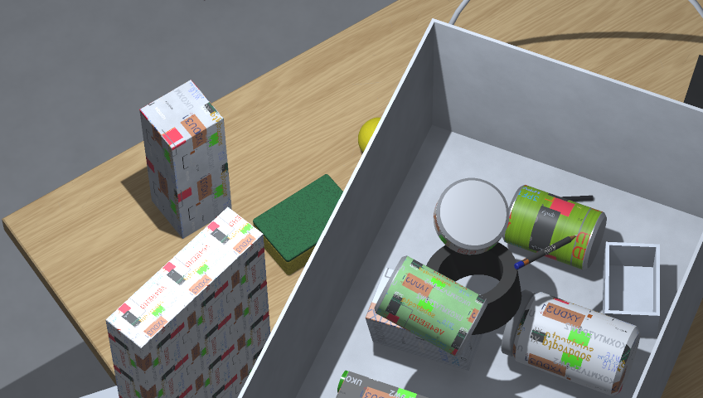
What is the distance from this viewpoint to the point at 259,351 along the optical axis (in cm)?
321.5

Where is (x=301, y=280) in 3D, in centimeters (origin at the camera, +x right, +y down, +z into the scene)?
(-5.6, 9.1, 310.2)

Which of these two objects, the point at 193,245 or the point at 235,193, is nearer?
the point at 193,245

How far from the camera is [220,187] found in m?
3.360

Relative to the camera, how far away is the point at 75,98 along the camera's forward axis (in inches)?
174.54

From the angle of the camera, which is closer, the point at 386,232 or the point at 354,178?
the point at 354,178

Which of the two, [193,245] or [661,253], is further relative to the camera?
[661,253]

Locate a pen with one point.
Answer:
(544,252)

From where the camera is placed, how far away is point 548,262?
336.5 cm

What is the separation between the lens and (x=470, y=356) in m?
3.261

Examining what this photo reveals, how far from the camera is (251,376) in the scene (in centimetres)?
303.6

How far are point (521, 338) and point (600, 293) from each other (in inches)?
6.32

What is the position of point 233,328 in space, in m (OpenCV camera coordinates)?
(-0.133, 0.146, 3.115)

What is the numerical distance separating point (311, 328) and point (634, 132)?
45.6cm

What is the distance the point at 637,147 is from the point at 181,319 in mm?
658

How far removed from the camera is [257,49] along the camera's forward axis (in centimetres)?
448.1

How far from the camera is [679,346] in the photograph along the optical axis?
3.269 m

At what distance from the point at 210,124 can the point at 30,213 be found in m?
0.307

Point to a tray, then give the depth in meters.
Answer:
(632, 284), 3.342 meters
